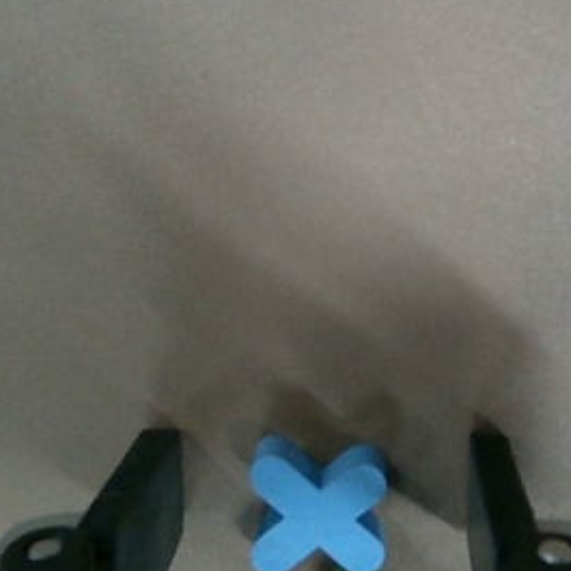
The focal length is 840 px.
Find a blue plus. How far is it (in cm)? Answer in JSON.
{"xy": [319, 507], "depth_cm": 14.8}
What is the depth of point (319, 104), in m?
0.14
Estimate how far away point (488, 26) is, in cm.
13.8
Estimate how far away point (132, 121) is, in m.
0.14
